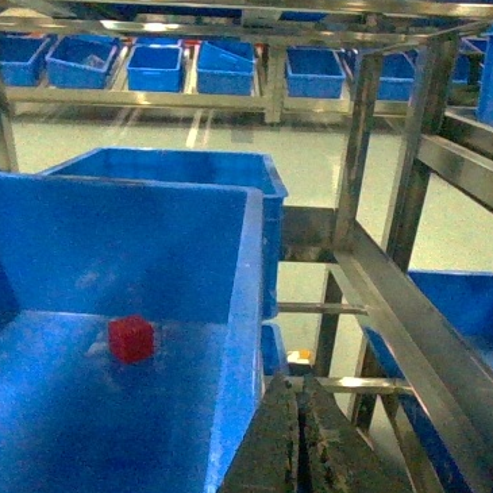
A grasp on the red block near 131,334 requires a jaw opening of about 45 millimetres.
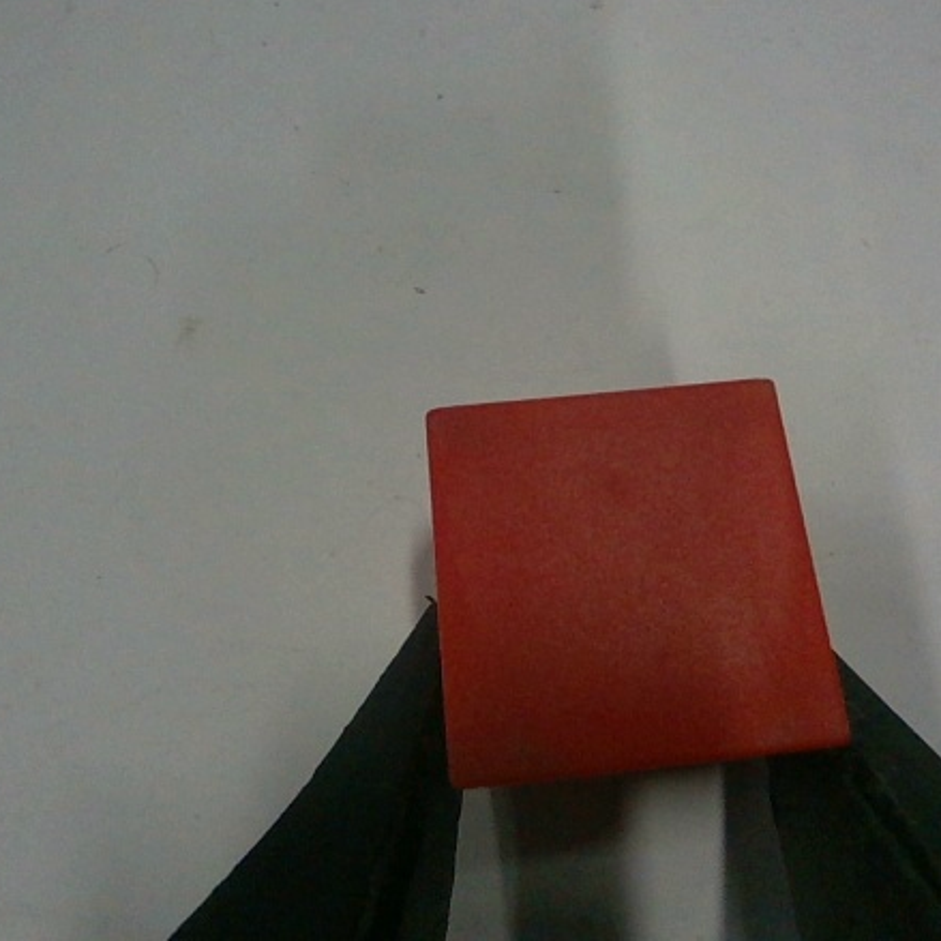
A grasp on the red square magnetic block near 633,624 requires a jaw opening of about 34 millimetres.
